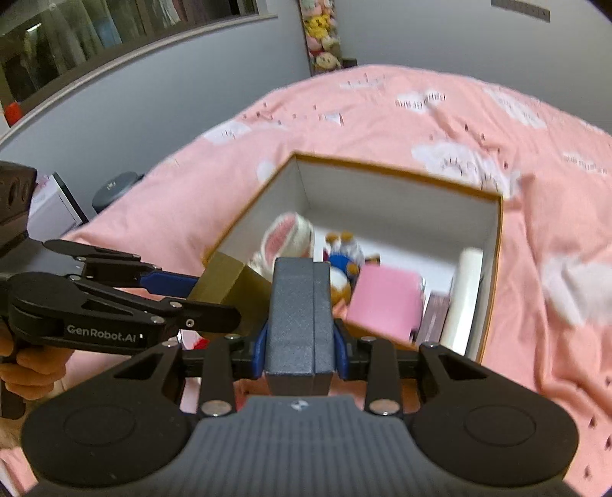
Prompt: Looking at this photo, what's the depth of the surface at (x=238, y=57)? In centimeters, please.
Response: Its depth is about 141.9 cm.

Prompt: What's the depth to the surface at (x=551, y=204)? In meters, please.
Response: Roughly 0.297 m.

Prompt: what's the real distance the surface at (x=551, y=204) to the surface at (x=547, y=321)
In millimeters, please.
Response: ~175 mm

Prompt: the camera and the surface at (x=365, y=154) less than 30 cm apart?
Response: Nope

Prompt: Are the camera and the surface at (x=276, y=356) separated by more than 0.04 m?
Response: Yep

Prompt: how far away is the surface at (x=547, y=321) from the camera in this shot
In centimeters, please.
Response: About 25.1 cm from the camera.

